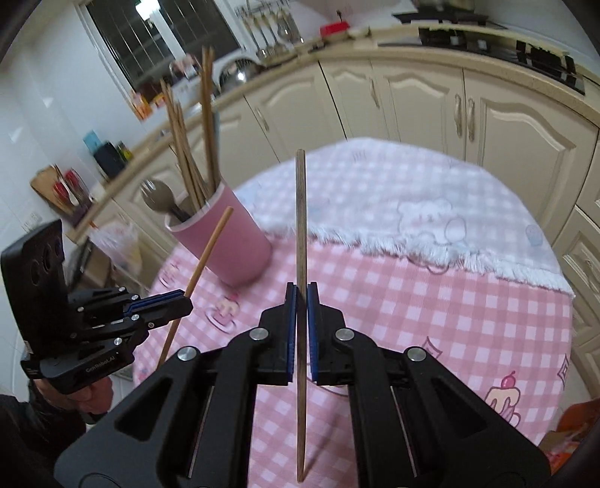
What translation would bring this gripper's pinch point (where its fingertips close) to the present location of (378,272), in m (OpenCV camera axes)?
(0.073, 0.004, 0.086)

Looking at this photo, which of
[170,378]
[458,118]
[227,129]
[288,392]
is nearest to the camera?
[170,378]

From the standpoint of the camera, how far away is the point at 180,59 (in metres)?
0.94

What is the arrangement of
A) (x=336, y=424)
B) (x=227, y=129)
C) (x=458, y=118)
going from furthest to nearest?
1. (x=227, y=129)
2. (x=458, y=118)
3. (x=336, y=424)

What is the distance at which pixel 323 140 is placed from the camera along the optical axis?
1.27 meters

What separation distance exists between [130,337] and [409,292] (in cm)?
23.0

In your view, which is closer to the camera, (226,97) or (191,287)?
(191,287)

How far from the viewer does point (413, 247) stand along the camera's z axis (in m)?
0.20

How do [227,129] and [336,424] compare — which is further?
[227,129]

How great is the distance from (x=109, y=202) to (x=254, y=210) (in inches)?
43.18

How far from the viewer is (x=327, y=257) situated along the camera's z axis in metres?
0.25

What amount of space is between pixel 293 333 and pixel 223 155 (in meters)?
1.15

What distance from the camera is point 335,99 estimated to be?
1.11m

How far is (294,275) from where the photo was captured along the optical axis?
252 mm

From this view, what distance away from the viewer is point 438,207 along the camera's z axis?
227 millimetres

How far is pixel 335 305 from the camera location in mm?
211

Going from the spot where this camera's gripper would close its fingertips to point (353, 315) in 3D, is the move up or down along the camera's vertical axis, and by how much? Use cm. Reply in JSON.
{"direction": "down", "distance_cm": 4.0}

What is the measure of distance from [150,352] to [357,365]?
329 millimetres

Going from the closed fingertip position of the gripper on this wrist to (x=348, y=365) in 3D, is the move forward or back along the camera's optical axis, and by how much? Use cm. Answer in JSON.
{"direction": "back", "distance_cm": 6.2}

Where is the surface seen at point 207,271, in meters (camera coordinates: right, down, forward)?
(-0.136, 0.057, 0.311)

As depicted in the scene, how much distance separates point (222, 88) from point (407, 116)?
1000mm

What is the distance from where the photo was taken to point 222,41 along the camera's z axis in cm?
116.8

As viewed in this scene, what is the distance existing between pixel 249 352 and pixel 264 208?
29.3cm

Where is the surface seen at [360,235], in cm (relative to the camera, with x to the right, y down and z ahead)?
(6.3, 0.5, 24.6)

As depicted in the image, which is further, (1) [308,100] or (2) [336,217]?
(1) [308,100]

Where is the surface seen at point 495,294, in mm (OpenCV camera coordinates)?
(173, 57, 148)

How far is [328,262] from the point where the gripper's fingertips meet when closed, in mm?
120
